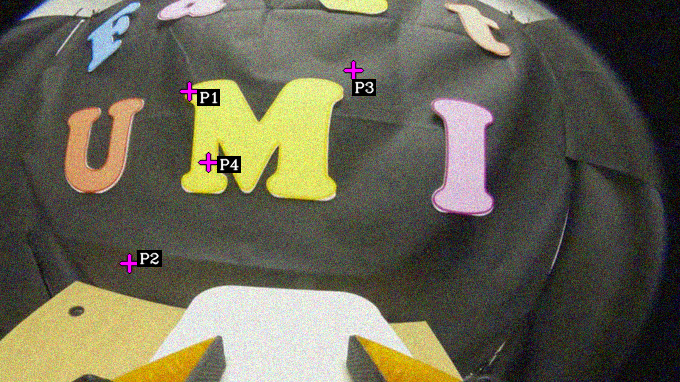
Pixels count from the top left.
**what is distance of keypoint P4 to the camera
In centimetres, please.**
about 49.5 centimeters

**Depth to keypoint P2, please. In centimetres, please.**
about 46.8 centimeters

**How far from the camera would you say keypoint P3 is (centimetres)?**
about 52.0 centimeters

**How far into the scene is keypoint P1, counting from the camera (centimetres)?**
about 47.2 centimeters

